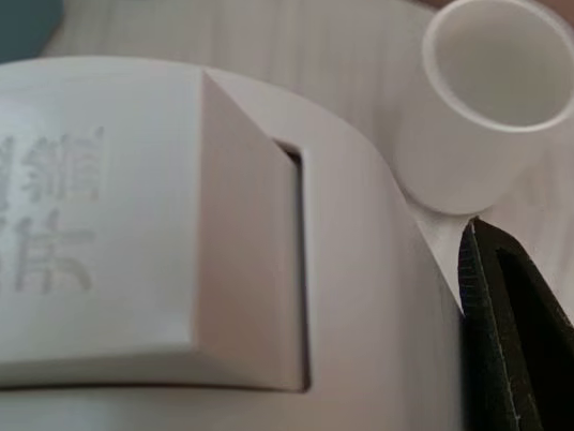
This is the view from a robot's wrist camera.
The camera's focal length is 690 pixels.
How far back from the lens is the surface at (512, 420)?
3.0 inches.
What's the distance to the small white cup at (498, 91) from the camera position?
13.4 inches.
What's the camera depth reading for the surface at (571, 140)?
16.3 inches.
